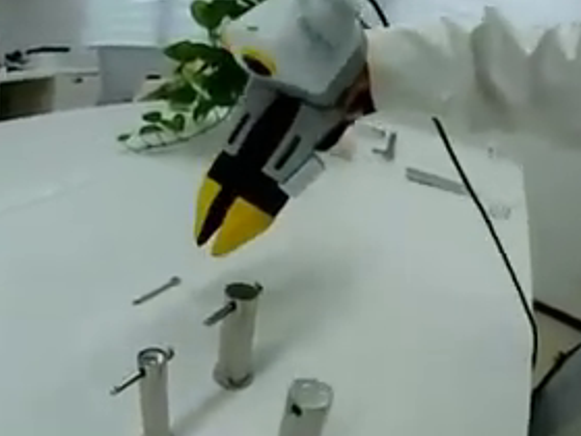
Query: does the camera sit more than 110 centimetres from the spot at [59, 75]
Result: yes
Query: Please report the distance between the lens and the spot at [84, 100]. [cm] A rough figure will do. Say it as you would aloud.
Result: two hundred ninety-seven centimetres
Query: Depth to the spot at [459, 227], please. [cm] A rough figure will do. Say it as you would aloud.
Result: sixty-six centimetres
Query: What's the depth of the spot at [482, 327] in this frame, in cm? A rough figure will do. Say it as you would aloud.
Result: thirty-eight centimetres
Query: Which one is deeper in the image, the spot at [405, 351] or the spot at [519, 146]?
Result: the spot at [519, 146]
